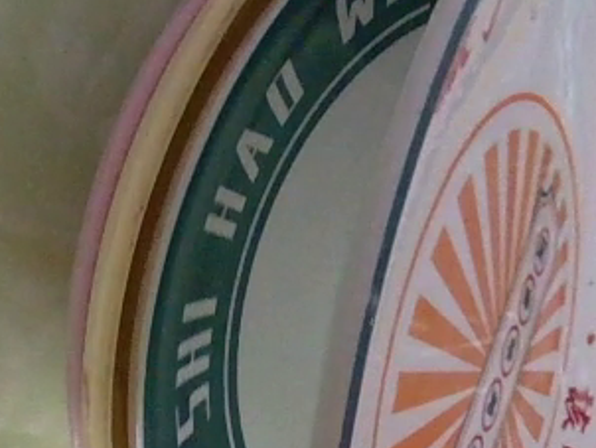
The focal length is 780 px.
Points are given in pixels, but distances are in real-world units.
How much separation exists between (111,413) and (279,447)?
0.174ft

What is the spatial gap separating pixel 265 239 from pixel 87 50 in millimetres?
46

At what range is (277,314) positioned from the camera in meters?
0.151

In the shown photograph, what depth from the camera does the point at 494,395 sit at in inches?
6.51

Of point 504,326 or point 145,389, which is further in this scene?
point 504,326

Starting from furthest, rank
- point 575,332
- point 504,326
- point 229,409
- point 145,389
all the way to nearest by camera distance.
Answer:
1. point 575,332
2. point 504,326
3. point 229,409
4. point 145,389

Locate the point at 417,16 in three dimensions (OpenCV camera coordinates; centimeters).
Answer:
(2.3, -3.9, 15.0)

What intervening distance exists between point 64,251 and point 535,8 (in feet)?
0.315

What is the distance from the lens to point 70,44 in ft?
0.452

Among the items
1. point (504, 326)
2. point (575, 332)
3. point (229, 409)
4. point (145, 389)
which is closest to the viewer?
point (145, 389)

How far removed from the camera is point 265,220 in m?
0.138

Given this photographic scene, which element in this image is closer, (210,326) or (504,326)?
(210,326)

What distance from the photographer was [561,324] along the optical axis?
19.0cm

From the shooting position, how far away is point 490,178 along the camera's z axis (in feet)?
0.477

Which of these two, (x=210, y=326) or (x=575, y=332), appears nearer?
(x=210, y=326)

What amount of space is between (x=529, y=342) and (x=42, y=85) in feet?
0.385

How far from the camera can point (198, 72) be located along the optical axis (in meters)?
0.112

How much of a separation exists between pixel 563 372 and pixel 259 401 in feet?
0.291

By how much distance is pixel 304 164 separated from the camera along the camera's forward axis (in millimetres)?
143

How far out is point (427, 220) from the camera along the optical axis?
128 millimetres

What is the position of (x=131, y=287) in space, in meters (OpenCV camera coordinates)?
(-0.024, 0.009, 0.112)

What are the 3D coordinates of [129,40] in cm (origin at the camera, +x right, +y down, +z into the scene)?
(-3.0, -3.3, 14.4)

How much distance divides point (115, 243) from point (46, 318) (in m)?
0.044
